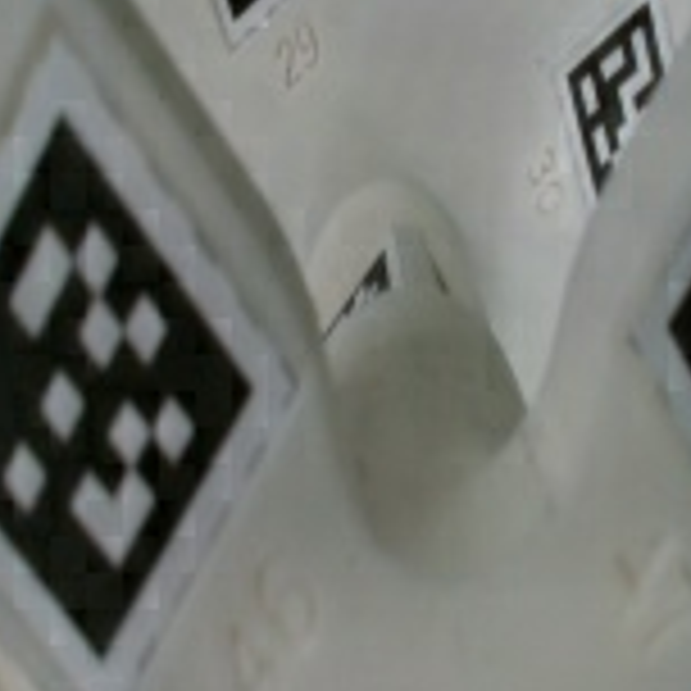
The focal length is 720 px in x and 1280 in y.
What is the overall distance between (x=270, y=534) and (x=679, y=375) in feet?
0.120

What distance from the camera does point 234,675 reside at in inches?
2.55

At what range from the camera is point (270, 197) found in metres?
0.168

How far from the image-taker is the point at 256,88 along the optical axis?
16.4cm

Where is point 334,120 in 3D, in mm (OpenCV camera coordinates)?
(-3, -29, 165)

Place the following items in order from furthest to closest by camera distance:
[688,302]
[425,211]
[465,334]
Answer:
1. [425,211]
2. [465,334]
3. [688,302]

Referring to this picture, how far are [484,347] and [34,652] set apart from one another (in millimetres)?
64

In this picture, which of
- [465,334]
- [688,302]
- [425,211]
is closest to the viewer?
[688,302]

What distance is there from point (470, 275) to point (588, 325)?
10.6 centimetres

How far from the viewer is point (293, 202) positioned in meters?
0.168

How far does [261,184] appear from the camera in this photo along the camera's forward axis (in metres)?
0.167

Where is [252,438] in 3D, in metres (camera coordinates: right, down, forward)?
(-0.008, 0.004, 0.061)

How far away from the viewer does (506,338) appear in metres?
0.175

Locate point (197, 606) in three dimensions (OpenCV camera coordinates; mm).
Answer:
(-13, 13, 63)

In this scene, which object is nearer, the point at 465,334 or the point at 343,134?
the point at 465,334

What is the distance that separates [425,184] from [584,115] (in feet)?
0.126

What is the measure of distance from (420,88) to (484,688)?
111 mm

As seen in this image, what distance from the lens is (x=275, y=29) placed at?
0.162 m

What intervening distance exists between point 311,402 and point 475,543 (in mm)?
18

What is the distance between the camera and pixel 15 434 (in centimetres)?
5.9

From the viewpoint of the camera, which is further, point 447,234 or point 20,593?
point 447,234

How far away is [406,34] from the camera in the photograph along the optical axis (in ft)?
0.533

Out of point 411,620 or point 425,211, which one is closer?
point 411,620
